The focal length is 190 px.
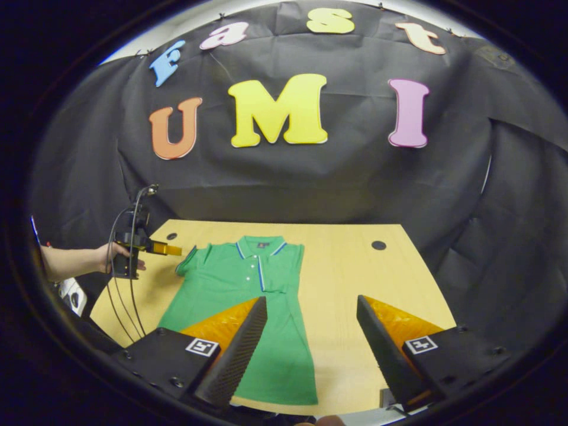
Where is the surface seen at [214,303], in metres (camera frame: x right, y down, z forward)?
(-0.194, 0.269, 0.429)

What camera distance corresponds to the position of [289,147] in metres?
0.628

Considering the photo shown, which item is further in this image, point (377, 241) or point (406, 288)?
point (377, 241)

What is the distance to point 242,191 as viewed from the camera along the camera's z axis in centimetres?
75.0

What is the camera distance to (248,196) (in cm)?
75.8

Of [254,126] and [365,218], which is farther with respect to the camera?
[365,218]

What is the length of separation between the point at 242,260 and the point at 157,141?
72.3cm

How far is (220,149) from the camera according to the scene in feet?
2.195

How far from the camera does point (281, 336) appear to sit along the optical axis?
0.333m

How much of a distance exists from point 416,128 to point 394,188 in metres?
0.285

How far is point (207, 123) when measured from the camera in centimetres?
61.9

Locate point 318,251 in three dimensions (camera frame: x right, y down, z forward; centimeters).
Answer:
(11.2, 14.5, 61.7)

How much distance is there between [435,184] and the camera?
0.569 meters

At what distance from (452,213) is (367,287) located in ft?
1.959

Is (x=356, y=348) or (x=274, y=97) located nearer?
(x=356, y=348)

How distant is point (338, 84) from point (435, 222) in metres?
0.762

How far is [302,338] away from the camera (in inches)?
12.74

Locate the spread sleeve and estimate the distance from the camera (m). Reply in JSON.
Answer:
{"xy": [186, 261], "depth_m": 0.597}

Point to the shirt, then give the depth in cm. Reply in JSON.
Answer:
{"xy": [242, 296], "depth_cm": 45.7}
